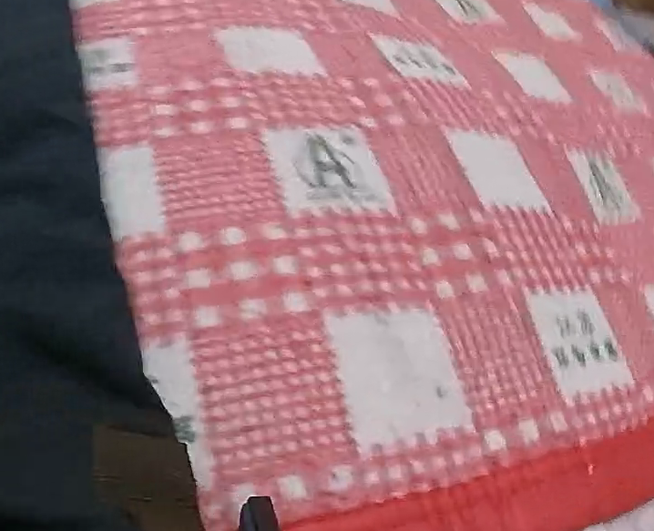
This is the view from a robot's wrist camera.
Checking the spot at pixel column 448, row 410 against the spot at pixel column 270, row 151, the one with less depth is the spot at pixel column 448, row 410.
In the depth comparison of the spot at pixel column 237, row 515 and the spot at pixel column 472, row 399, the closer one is the spot at pixel column 237, row 515.
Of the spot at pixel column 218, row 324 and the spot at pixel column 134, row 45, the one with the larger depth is the spot at pixel column 134, row 45.
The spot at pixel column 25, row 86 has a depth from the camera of 166 mm.
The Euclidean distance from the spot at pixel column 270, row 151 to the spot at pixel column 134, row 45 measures 84 mm.
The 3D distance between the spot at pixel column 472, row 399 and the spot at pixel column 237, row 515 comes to 75 mm.
